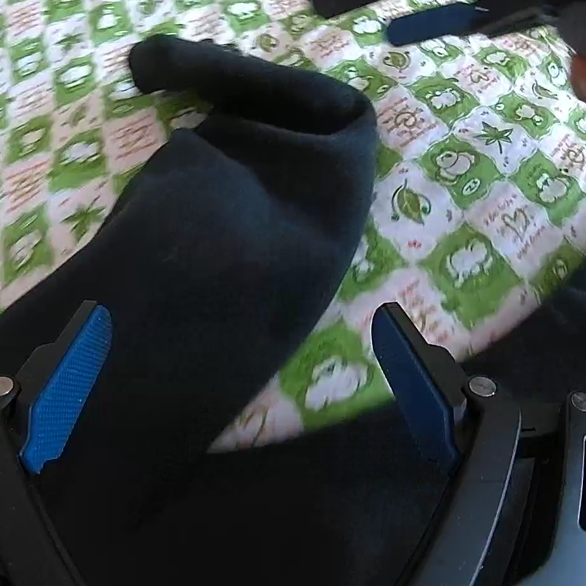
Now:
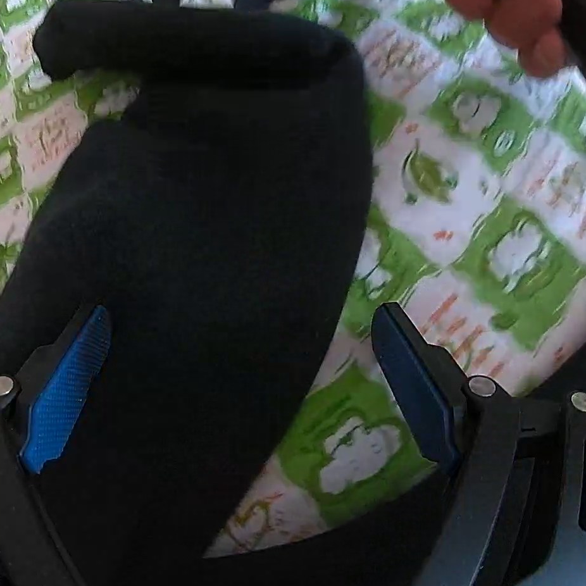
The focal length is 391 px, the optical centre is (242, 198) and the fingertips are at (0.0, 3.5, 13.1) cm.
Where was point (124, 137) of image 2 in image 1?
[201, 146]
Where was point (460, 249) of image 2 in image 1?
[426, 253]
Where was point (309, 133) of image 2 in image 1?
[331, 163]
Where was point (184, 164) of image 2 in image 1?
[234, 176]
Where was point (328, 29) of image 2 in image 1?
[356, 90]
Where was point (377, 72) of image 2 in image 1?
[386, 127]
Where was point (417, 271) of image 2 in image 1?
[393, 264]
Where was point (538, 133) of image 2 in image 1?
[500, 183]
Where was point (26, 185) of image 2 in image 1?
[110, 169]
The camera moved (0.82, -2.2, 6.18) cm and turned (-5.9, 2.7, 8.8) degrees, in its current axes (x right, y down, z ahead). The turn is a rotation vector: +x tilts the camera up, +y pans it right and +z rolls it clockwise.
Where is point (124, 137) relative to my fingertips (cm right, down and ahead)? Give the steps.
Match in image 1: (201, 146)
Lens distortion: too large to triangulate
Depth by eye: about 14.9 cm
Right of the camera: about -4.7 cm
Down from the camera: about -2.4 cm
From the fingertips = (right, down, depth) - fingertips = (-4.7, -2.4, 14.9) - (0.0, 3.5, 13.1) = (-4.7, -5.9, 1.8) cm
Between the fingers? no
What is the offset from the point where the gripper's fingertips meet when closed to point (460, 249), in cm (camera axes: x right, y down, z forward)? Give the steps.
Match in image 1: (426, 253)
Lens distortion: large, but it mostly cancels out here
Without the rotation = (426, 253) rotated by (5.9, -2.7, -8.8) degrees = (406, 185)
Parallax in y = 185 - 249 = -64 px
Pixels from centre = 185 - 198 = -13 px
Depth = (focal length * move down - pixels from centre * move ahead) / parallax = (391 * (-2.2) - (-13) * 6.18) / (-64) = (-860.2 - (-80.34)) / (-64) = -779.86 / (-64) = 12.2 cm
Right of the camera: about 7.7 cm
Down from the camera: about 1.8 cm
From the fingertips = (right, down, depth) - fingertips = (7.7, 1.8, 12.2) - (0.0, 3.5, 13.1) = (7.7, -1.7, -0.9) cm
Between the fingers? no
